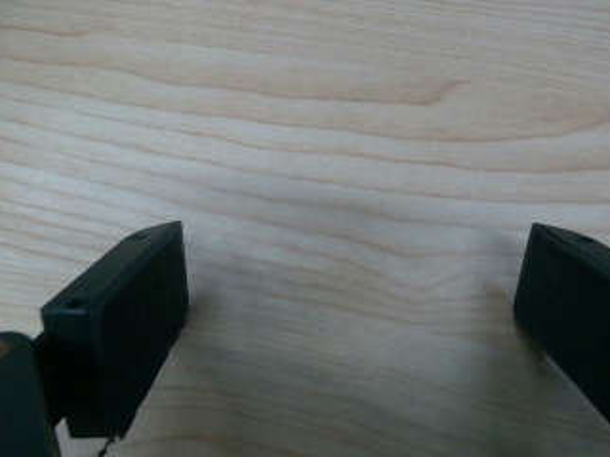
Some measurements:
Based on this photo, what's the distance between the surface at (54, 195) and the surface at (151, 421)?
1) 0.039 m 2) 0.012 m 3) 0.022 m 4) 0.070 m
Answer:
4
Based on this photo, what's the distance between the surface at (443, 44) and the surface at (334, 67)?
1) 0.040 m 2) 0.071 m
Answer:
1
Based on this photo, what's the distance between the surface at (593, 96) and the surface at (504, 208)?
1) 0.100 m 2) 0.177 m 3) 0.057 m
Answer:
3
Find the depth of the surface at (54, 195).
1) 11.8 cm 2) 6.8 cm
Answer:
1
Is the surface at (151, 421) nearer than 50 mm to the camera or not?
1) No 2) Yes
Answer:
1
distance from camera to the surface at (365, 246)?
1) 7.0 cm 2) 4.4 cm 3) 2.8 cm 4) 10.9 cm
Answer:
4
